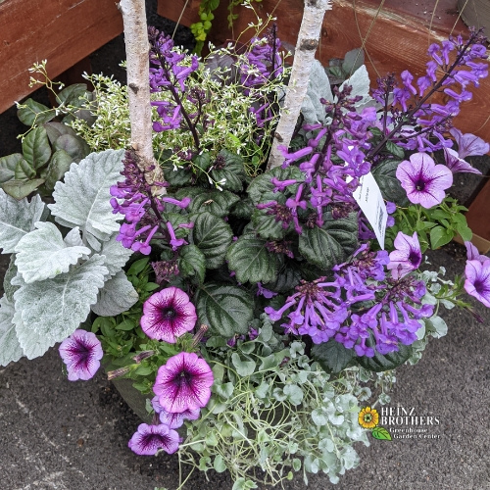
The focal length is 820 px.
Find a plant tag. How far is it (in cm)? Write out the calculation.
Position in the image: (372, 205)
Opposite edges: (363, 175), (383, 249)
Apparent size = √((383 − 363)² + (249 − 175)²) = 77 px
Real size ≈ 8.6 cm
Distance from the camera = focal length × real size / apparent size = 820 × 8.6 / 77 = 91.6 cm
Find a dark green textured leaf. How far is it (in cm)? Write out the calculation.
Position in the image: (329, 241)
Opposite edges: (303, 256), (357, 224)
Apparent size = √((357 − 303)² + (256 − 224)²) = 63 px
Real size ≈ 6.8 cm
Distance from the camera = focal length × real size / apparent size = 820 × 6.8 / 63 = 88.5 cm
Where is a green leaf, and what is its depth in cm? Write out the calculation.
Position in the image: (209, 200)
Opposite edges: (175, 195), (236, 202)
Apparent size = √((236 − 175)² + (202 − 195)²) = 61 px
Real size ≈ 7.3 cm
Distance from the camera = focal length × real size / apparent size = 820 × 7.3 / 61 = 98.1 cm
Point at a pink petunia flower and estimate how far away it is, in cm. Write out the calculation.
Position in the image: (183, 383)
Opposite edges: (165, 410), (200, 359)
Apparent size = √((200 − 165)² + (410 − 359)²) = 62 px
Real size ≈ 6.7 cm
Distance from the camera = focal length × real size / apparent size = 820 × 6.7 / 62 = 88.6 cm
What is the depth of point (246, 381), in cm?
97.8
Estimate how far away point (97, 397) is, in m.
1.192
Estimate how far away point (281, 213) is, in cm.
87.0
